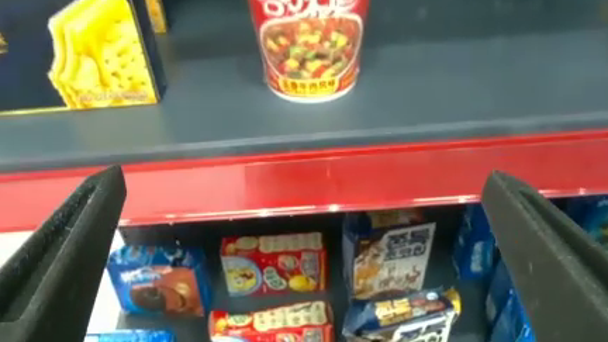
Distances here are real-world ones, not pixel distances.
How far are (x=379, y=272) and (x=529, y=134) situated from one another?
346 mm

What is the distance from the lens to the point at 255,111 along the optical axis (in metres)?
0.317

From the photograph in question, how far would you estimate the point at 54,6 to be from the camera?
11.27 inches

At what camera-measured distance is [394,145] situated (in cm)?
28.9

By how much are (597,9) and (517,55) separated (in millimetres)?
115

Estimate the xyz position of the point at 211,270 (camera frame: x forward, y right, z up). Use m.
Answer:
(0.683, -0.140, -0.152)

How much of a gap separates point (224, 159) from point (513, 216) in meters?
0.202

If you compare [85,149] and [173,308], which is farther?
[173,308]

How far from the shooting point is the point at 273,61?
0.312m

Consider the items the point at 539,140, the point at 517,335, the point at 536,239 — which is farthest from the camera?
the point at 517,335

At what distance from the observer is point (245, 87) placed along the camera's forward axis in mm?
343

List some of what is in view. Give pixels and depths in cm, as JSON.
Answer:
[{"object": "red cup noodle", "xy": [307, 20], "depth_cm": 28.5}, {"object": "dark box", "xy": [28, 33], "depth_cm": 29.5}]

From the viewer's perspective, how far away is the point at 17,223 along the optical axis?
290mm

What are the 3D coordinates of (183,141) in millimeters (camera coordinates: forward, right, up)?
(293, -77, 19)

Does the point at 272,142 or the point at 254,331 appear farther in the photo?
the point at 254,331

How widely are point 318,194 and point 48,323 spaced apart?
222 millimetres

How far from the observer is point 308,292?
66.4 cm

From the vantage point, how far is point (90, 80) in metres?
0.319
